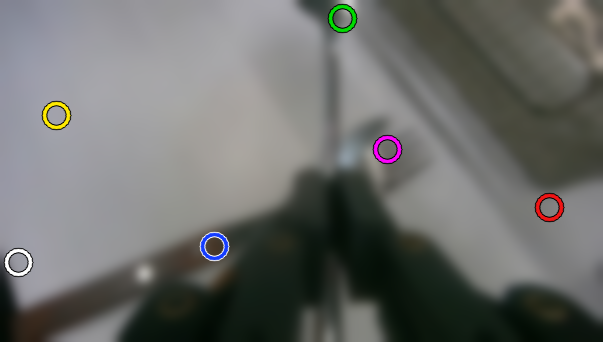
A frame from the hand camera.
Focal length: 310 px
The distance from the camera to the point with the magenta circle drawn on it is 16.2 centimetres.
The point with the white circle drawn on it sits 15.3 centimetres from the camera.
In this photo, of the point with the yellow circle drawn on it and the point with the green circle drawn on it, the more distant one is the point with the yellow circle drawn on it.
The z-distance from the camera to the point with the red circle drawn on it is 15.2 centimetres.
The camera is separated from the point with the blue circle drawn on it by 14.3 centimetres.
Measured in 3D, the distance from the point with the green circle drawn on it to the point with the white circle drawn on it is 18.9 centimetres.
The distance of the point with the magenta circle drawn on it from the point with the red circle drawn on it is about 8.4 centimetres.
